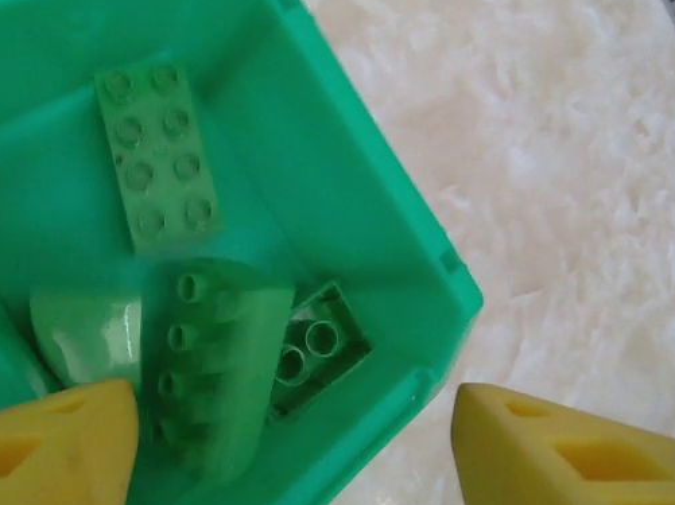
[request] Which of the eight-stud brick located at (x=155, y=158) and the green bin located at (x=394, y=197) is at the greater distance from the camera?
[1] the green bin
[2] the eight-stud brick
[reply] 2
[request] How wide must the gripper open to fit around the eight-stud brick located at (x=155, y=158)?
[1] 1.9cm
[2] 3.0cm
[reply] 2
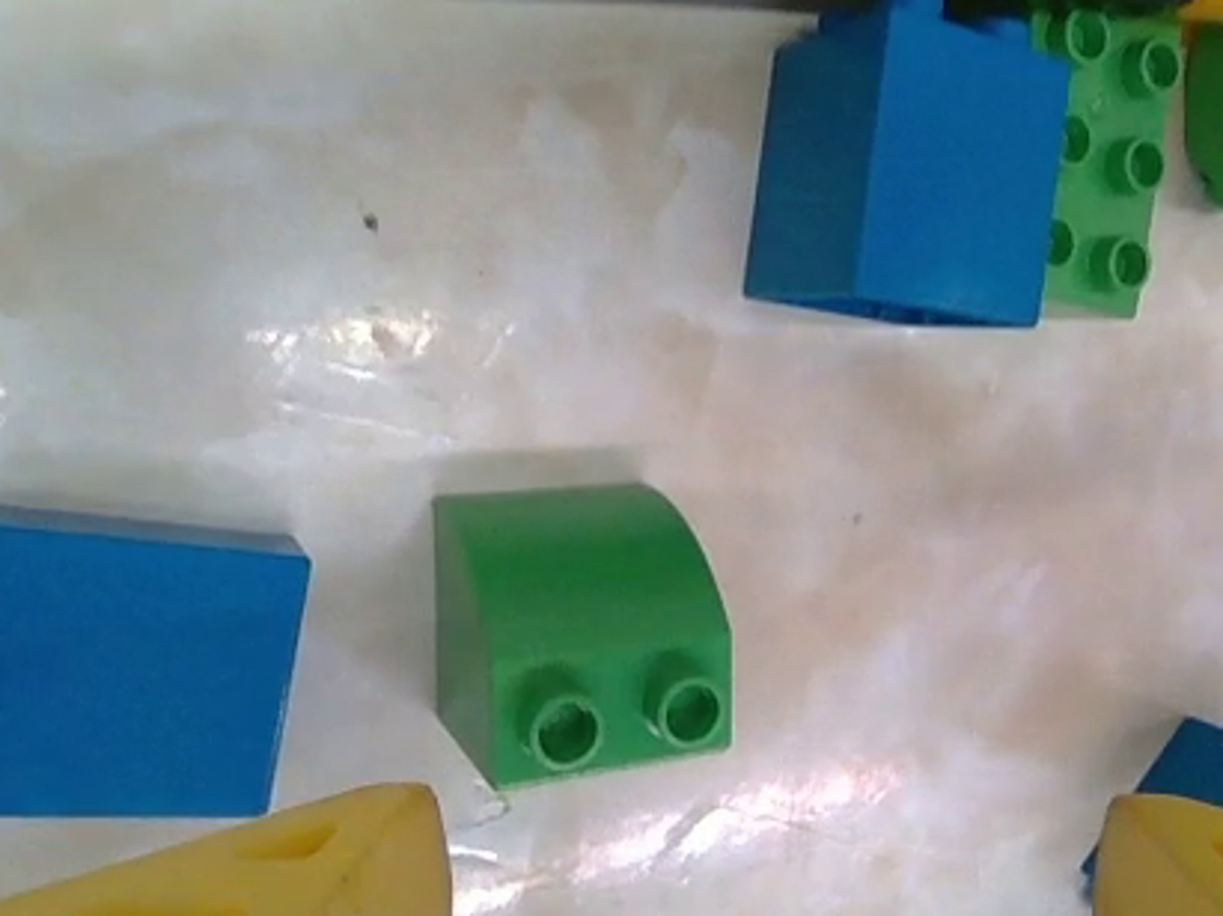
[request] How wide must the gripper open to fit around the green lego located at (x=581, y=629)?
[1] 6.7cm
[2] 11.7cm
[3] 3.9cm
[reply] 3
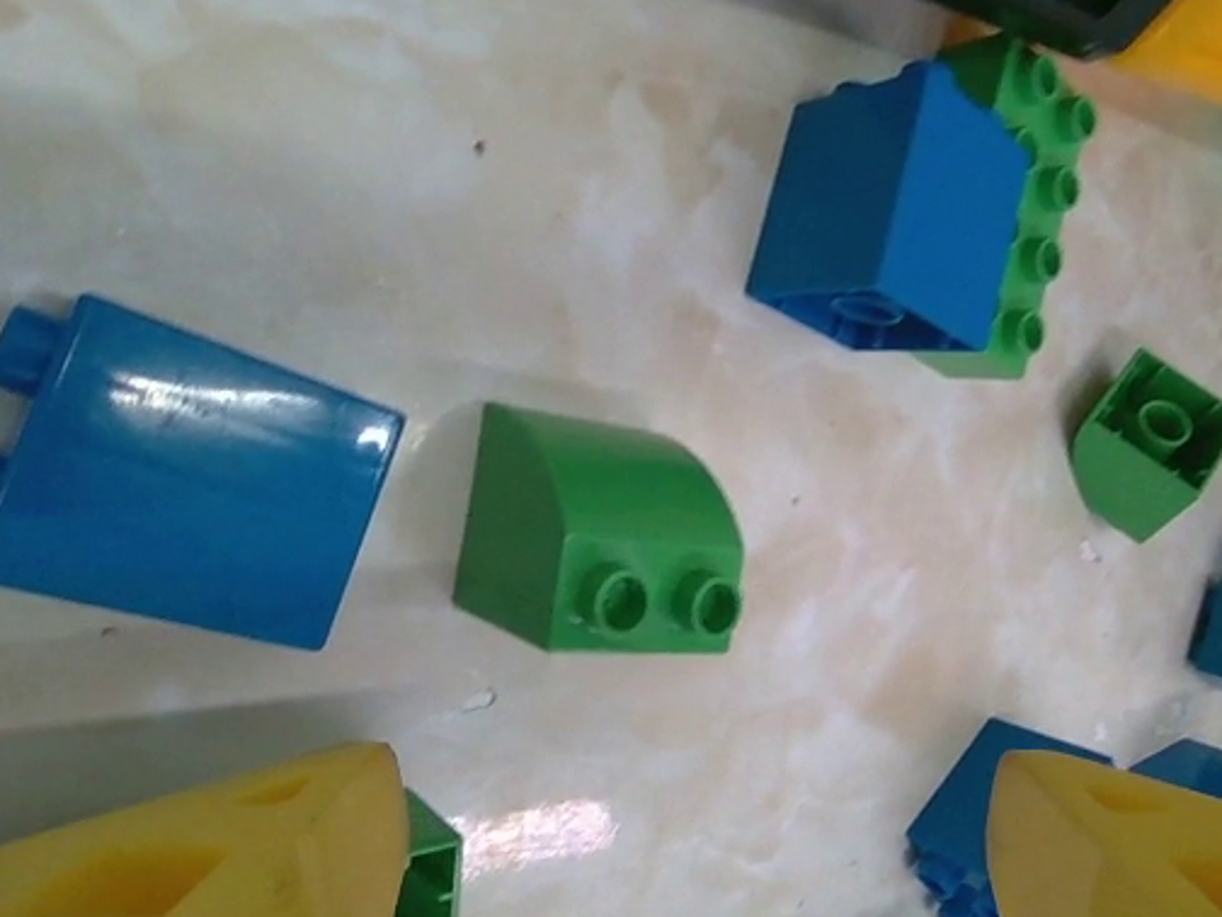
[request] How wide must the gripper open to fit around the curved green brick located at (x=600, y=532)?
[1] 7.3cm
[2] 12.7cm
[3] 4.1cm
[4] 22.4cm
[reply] 3
